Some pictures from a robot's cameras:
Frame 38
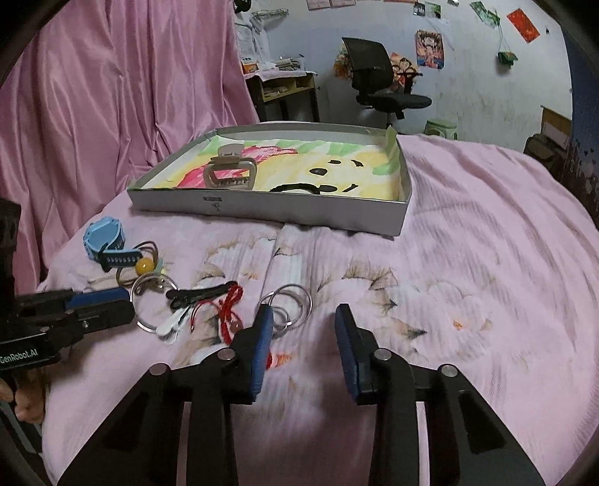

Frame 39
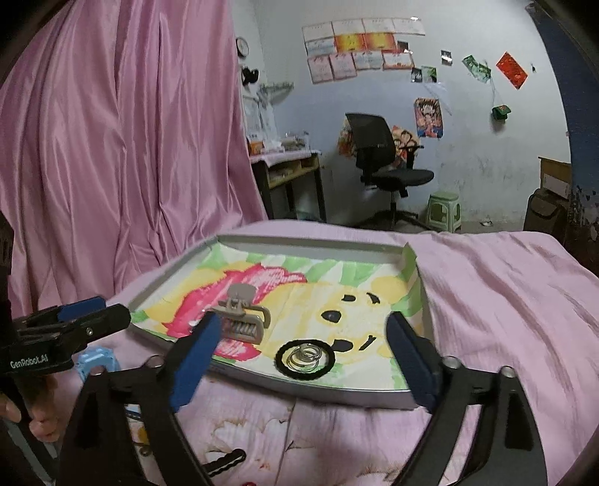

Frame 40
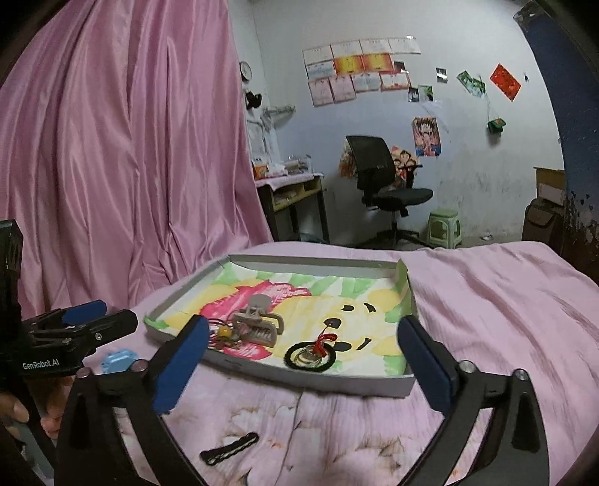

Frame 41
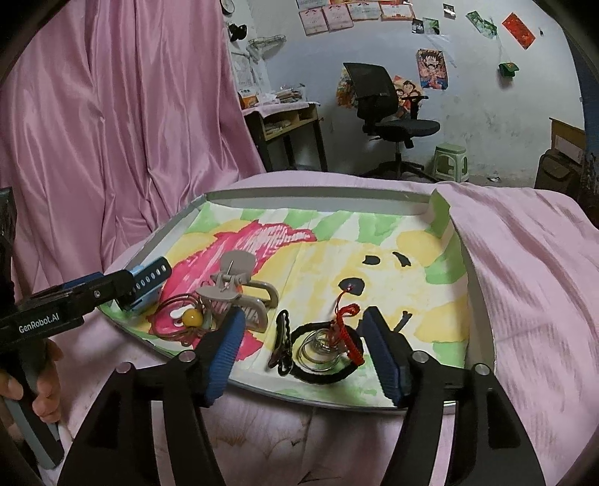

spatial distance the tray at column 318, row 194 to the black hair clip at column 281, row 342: 0.212 meters
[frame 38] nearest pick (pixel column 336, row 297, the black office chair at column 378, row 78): pixel column 336, row 297
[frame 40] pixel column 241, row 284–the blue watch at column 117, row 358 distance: 0.263 meters
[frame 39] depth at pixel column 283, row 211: 2.173 meters
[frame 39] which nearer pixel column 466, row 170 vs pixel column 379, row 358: pixel column 379, row 358
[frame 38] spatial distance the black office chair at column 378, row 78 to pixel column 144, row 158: 1.563 meters
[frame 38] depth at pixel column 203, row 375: 0.064 meters
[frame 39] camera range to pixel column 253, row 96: 1.549 meters
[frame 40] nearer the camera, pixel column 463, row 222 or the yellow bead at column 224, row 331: the yellow bead at column 224, row 331
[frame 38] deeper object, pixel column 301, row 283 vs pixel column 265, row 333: pixel column 301, row 283
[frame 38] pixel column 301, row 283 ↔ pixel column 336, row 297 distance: 0.027 meters
